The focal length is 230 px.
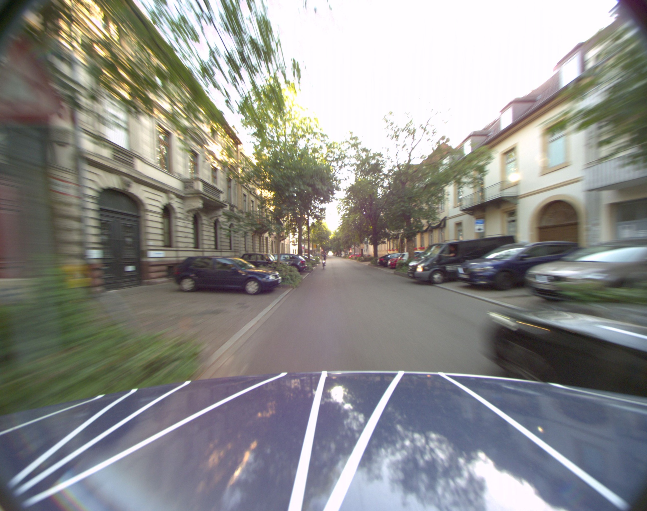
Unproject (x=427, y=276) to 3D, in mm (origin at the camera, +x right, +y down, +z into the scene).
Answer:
(4730, 839, 10402)

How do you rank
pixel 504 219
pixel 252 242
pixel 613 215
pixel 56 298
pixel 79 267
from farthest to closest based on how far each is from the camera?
pixel 252 242 → pixel 504 219 → pixel 613 215 → pixel 79 267 → pixel 56 298

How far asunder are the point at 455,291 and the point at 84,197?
46.3 ft

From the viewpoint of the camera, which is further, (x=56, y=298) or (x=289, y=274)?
(x=289, y=274)

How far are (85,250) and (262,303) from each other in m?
6.15

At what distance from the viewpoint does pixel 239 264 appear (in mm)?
9024

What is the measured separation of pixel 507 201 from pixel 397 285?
8817mm

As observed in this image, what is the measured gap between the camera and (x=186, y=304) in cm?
742

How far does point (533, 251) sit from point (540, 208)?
21.0ft

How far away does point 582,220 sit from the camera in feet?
33.7

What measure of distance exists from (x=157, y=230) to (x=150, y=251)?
1.15 metres

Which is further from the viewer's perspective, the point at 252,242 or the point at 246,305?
the point at 252,242

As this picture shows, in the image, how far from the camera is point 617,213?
927 centimetres

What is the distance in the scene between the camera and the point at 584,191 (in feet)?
29.7

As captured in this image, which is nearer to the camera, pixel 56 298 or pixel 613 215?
pixel 56 298

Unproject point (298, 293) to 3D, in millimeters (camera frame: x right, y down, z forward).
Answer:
(-1124, 1562, 9909)

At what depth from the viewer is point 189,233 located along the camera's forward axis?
13.4 m

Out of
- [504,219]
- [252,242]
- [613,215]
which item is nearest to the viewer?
[613,215]

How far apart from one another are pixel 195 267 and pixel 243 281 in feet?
7.09

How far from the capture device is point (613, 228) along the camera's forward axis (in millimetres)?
9369

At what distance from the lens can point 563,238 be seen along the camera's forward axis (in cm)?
1138

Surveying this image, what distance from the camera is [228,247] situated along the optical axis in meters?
18.7

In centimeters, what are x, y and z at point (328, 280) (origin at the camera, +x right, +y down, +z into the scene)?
(21, 142, 1478)
